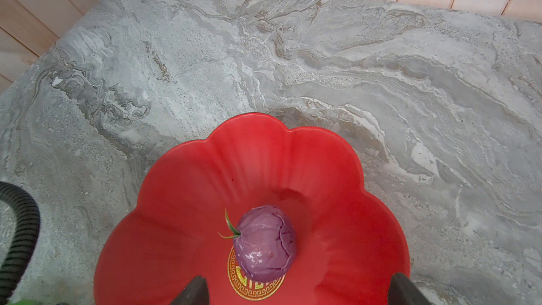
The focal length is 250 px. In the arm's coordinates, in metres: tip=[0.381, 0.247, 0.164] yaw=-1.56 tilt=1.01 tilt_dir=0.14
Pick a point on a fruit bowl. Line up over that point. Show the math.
Fruit bowl: pixel (342, 178)
Going straight down, the gripper lands at: (325, 295)
Gap right in the image ≈ 0.023 m
Gap up in the image ≈ 0.085 m
Image right, in the arm's axes = (cos(yaw), sin(yaw)) = (cos(-1.56), sin(-1.56)) = (0.011, -1.000)
Image up, in the arm's axes = (-sin(yaw), cos(yaw)) = (1.000, 0.011)
Move = gap right × image right + gap up × image up = 0.023 × (0.011, -1.000) + 0.085 × (1.000, 0.011) = (0.085, -0.022) m
Target = tip + move = (0.381, 0.247) + (0.085, -0.022) = (0.466, 0.225) m
Distance to move = √(0.085² + (-0.022)²) = 0.088 m
Lined up before the move (within 0.02 m)? 0.088 ≥ 0.02, so no
